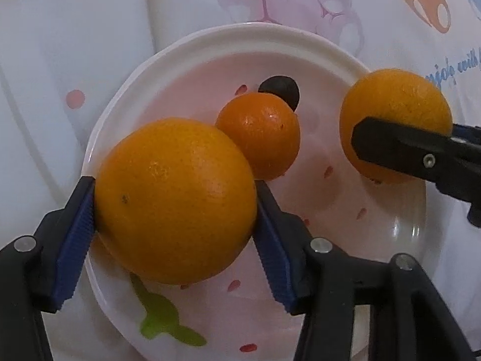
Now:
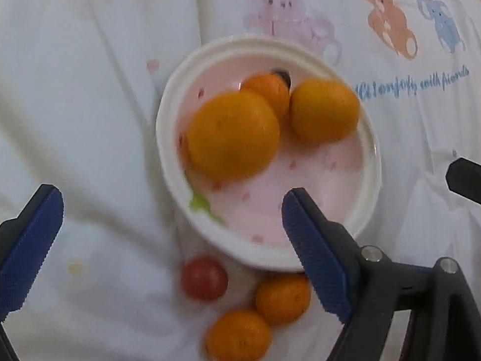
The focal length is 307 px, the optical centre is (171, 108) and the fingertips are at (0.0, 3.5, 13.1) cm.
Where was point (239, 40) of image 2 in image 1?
[211, 36]
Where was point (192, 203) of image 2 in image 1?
[147, 323]
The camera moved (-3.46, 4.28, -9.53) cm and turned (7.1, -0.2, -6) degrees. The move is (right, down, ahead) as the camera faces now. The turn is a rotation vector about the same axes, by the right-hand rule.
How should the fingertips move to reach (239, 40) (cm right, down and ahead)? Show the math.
Same point in image 1: (211, 36)
Lens distortion: small
With the camera's turn undone = (211, 36) rotated by (-7.1, 0.2, 6) degrees = (216, 80)
Shift in y = 80 − 40 = 40 px
Pixels from centre = 80 − 108 = -28 px
Depth = (focal length × move down − pixels from centre × move ahead) / shift = (307 × 4.28 − (-28) × (-9.53)) / 40 = (1313.96 − 266.84) / 40 = 1047.12 / 40 = 26.2 cm
Right of the camera ≈ 6.0 cm
Down from the camera ≈ -5.9 cm
Offset = (right, down, depth) − fingertips = (6.0, -5.9, 26.2) − (0.0, 3.5, 13.1) = (6.0, -9.4, 13.1) cm
Is that point where the fingertips would close? no
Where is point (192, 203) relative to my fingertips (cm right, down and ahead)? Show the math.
Same point in image 1: (147, 323)
Lens distortion: too large to triangulate
Estimated depth ≈ 19.3 cm
Right of the camera ≈ 1.4 cm
Down from the camera ≈ 6.2 cm
Offset = (right, down, depth) − fingertips = (1.4, 6.2, 19.3) − (0.0, 3.5, 13.1) = (1.4, 2.7, 6.2) cm
Is that point where the fingertips would close? no
